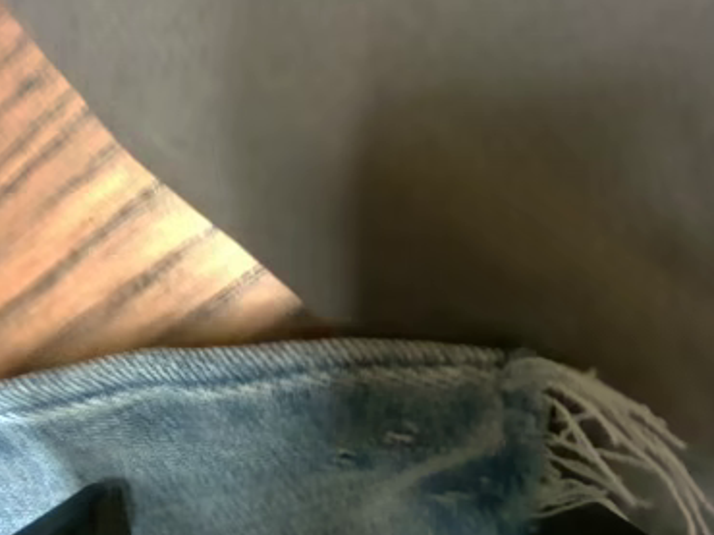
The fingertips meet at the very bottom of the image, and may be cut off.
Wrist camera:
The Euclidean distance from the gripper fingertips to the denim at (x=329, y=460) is 9 mm.
